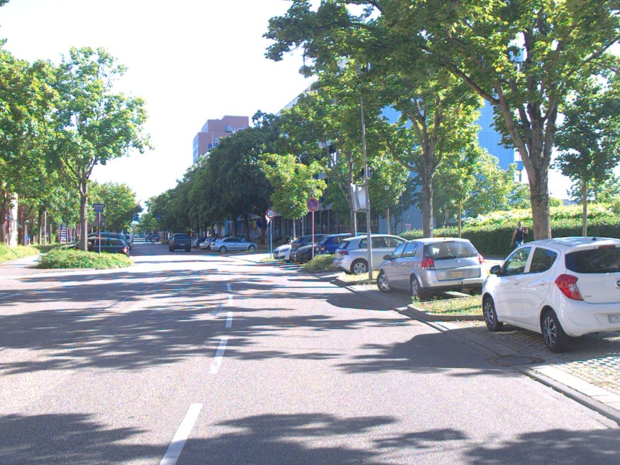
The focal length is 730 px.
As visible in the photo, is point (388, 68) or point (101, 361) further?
point (388, 68)

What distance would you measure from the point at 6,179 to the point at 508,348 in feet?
141

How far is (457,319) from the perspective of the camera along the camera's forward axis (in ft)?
45.1

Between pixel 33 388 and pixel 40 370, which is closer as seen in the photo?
pixel 33 388

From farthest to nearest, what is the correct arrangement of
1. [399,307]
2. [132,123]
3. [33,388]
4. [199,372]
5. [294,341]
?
[132,123], [399,307], [294,341], [199,372], [33,388]

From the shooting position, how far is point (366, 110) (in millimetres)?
24890

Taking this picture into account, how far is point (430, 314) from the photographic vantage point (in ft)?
47.3

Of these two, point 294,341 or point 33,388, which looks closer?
point 33,388

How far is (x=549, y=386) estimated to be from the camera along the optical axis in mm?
7880

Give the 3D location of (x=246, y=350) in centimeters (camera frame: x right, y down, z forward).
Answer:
(-87, 155, 1002)

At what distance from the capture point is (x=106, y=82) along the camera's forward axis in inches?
1515

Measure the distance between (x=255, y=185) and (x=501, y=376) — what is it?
209 feet

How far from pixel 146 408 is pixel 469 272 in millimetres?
12130

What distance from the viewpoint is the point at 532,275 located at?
35.2 ft

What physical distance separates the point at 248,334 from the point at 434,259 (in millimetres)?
6917

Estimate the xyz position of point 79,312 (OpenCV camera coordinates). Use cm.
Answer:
(-490, 164, 1551)

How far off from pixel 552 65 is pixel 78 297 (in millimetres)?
12926

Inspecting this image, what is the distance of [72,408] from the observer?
22.3ft

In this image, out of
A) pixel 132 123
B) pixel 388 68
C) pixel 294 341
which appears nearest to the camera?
pixel 294 341

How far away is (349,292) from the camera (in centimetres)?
2125

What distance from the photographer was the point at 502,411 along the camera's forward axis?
21.8ft

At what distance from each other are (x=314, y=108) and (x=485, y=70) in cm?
1643

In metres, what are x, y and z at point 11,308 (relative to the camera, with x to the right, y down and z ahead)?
(-6.84, 1.67, 16.64)
